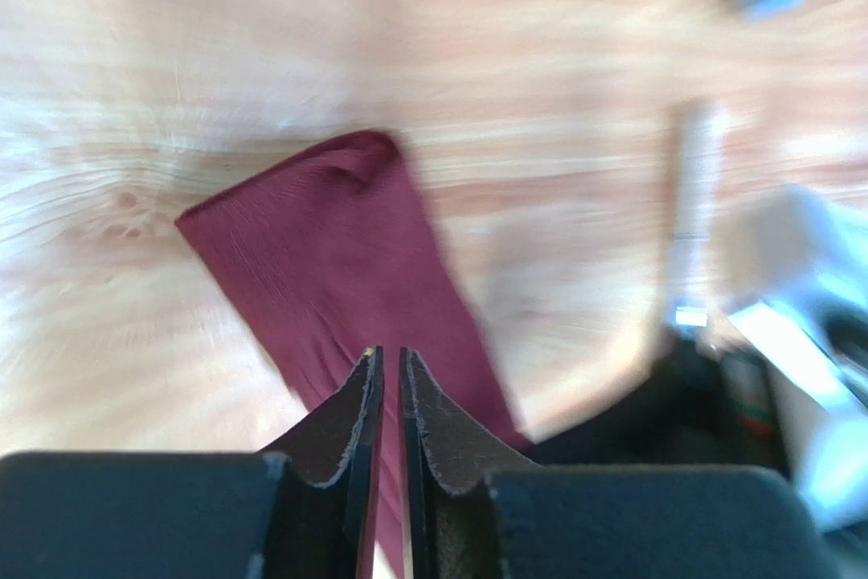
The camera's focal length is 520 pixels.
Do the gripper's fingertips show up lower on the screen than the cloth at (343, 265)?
Yes.
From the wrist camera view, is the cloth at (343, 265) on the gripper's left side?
Yes
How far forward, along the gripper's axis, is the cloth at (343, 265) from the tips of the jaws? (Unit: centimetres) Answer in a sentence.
Moving straight along its axis, the tool tip reaches the level of the cloth at (343, 265) after 6.3 centimetres.
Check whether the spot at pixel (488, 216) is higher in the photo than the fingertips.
Yes.
